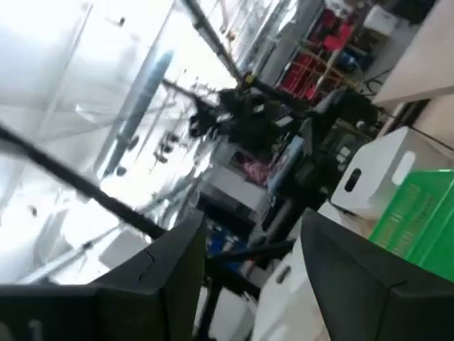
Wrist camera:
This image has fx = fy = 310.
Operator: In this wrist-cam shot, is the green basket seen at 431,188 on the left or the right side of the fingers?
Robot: Right
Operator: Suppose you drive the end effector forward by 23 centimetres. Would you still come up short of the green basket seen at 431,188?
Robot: Yes
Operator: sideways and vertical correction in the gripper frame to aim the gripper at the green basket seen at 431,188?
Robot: Right by 28.0 centimetres and down by 11.8 centimetres
